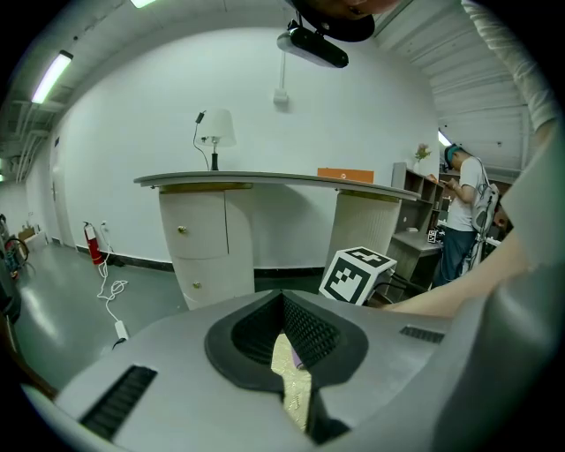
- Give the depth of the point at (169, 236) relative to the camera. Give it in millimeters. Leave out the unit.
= 385
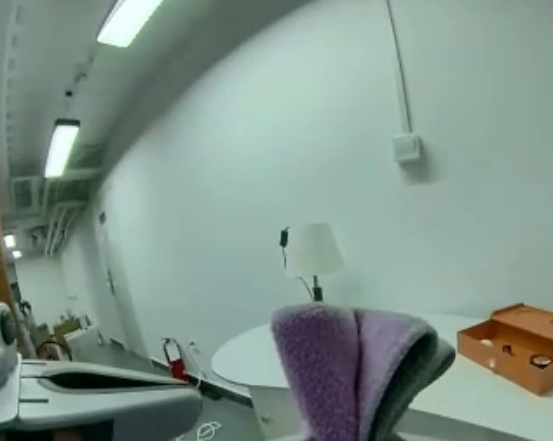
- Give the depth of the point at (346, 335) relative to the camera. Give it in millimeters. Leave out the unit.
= 89
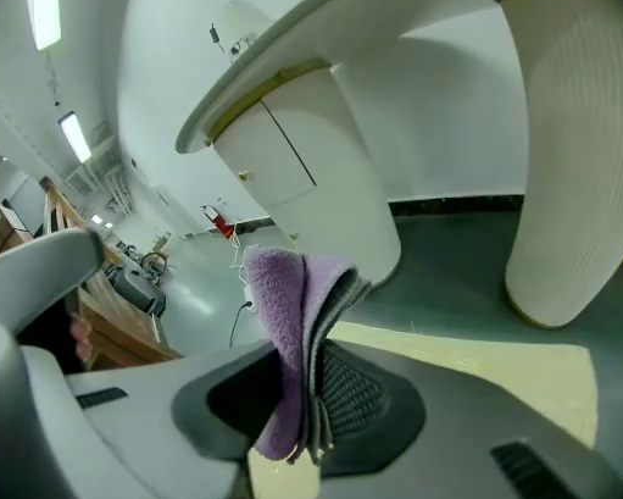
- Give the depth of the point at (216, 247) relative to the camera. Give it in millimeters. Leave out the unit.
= 2051
